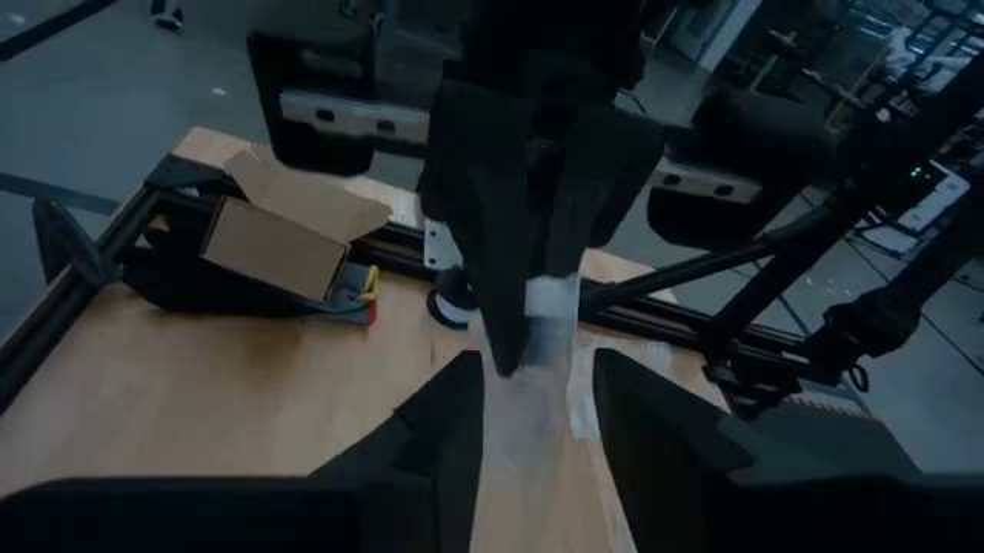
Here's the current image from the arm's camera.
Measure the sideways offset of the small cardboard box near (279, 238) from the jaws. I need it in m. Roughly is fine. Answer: 0.19 metres to the left, more or less.
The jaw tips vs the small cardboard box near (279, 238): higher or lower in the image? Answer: The jaw tips are lower in the image.
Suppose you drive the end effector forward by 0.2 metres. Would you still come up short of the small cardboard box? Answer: Yep.
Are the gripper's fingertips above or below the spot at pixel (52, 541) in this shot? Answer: In the shot, the gripper's fingertips are above the spot at pixel (52, 541).
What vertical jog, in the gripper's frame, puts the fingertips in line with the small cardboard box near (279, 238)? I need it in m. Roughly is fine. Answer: You'd move 0.05 metres down.
